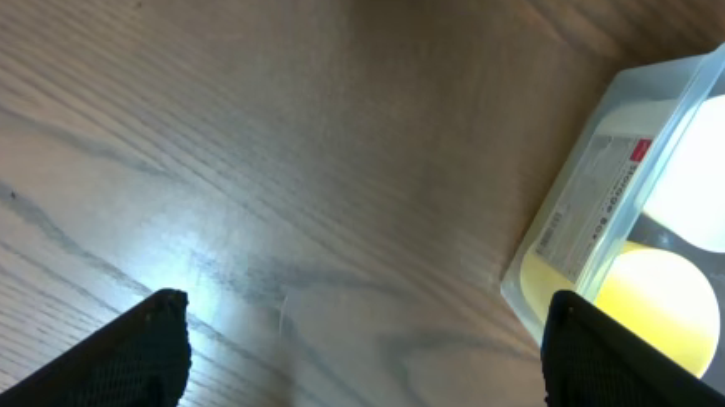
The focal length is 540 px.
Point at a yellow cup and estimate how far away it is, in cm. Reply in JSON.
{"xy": [659, 296], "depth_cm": 25.5}
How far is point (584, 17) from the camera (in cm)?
32.9
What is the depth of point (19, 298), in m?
0.303
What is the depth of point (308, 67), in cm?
31.2
